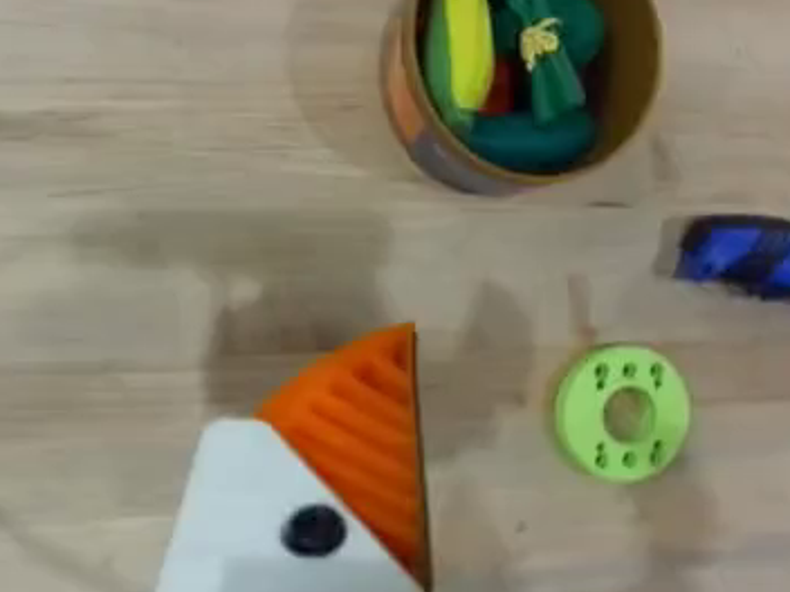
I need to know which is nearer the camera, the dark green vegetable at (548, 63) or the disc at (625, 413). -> the dark green vegetable
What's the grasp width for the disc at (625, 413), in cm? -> 9.6 cm
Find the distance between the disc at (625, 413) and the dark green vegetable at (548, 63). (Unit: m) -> 0.233 m
